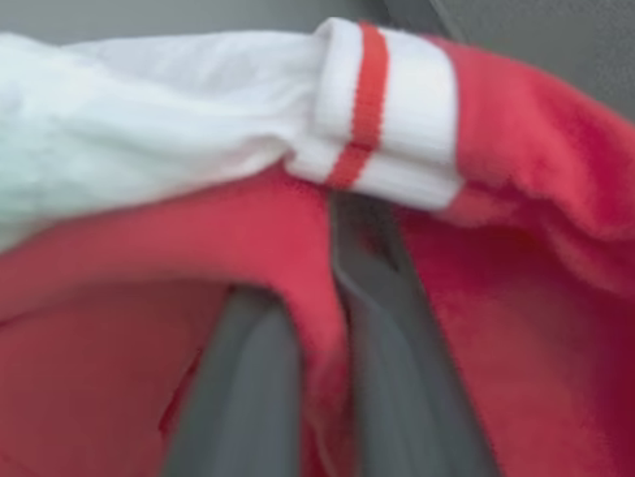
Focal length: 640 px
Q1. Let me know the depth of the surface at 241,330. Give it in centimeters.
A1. 7.1 centimeters

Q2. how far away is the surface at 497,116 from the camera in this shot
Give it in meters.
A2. 0.075 meters

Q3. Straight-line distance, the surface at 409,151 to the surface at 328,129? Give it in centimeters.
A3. 1.0 centimeters

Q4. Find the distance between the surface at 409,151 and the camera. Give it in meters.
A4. 0.076 meters

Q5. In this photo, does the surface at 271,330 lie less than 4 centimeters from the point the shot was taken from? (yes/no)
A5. no

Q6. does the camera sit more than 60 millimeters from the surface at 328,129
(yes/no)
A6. yes

